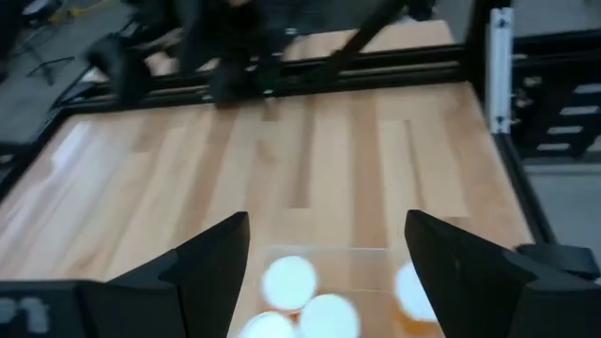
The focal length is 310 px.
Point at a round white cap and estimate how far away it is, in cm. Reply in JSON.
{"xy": [291, 276], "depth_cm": 25.0}
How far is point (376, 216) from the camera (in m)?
0.350
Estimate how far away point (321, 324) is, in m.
0.221
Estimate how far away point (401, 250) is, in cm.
32.0
